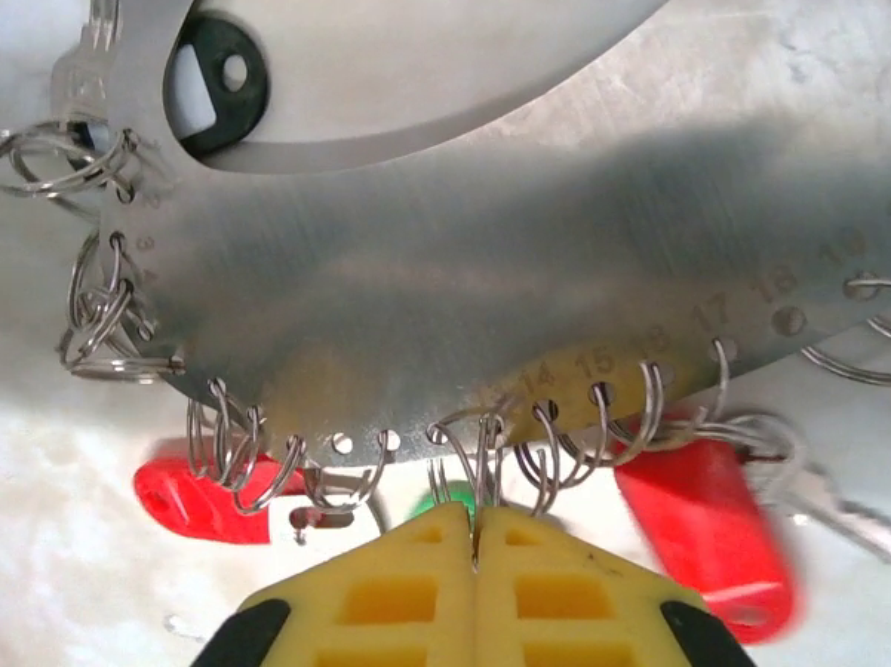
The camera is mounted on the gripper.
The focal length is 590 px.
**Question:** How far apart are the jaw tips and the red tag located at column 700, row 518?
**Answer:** about 40 millimetres

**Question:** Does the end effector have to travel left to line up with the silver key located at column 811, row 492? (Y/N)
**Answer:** N

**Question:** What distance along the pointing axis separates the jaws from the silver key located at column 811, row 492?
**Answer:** about 9 millimetres

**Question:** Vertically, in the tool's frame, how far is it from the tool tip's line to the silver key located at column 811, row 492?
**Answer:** 1 millimetre up

